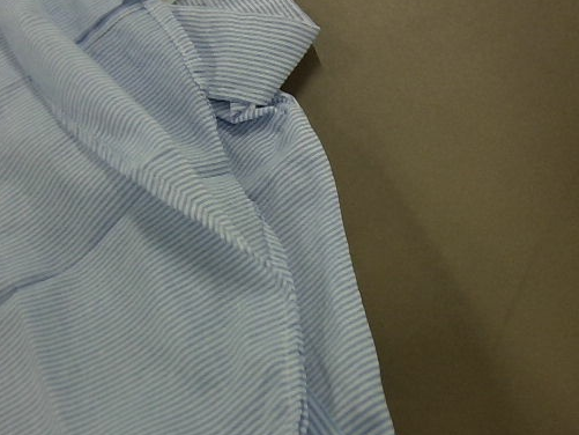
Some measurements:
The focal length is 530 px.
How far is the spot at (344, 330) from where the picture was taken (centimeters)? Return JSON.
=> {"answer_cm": 18.0}
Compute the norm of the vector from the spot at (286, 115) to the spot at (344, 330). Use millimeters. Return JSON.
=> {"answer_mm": 100}
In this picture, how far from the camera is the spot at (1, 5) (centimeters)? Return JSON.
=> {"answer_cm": 25.1}
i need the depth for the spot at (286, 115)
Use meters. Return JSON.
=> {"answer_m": 0.233}
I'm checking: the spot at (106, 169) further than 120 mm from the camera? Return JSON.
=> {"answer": true}
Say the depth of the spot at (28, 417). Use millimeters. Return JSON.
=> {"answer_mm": 210}
